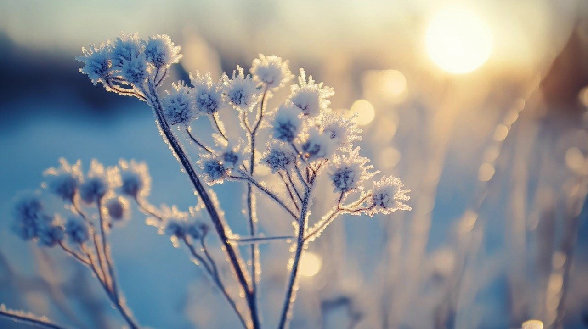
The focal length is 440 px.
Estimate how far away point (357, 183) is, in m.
0.086
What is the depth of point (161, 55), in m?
0.089
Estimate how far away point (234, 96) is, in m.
0.091
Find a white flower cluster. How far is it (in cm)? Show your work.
Location: (76, 194)
Opposite edges: (12, 227), (147, 173)
Apparent size = sqrt((147 - 12)^2 + (227 - 173)^2) = 145 px
True size: about 4.0 cm
Distance = focal length * true size / apparent size = 440 * 4.0 / 145 = 12.1 cm
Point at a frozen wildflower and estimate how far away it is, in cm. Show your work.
Location: (26, 215)
Opposite edges: (23, 239), (30, 192)
Apparent size = sqrt((30 - 23)^2 + (239 - 192)^2) = 48 px
True size: about 1.3 cm
Distance = focal length * true size / apparent size = 440 * 1.3 / 48 = 11.9 cm
